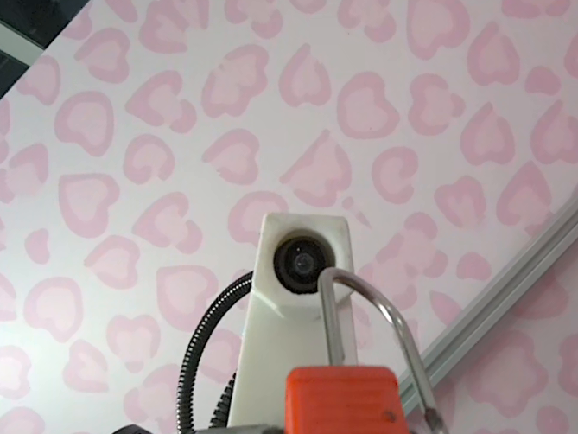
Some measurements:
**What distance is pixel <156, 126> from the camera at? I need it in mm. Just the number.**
697

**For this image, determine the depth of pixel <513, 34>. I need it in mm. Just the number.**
631

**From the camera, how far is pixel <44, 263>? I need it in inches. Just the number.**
27.8

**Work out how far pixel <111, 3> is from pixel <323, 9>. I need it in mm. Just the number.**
246

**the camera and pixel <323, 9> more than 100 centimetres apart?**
nope

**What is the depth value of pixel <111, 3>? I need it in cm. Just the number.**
71.8

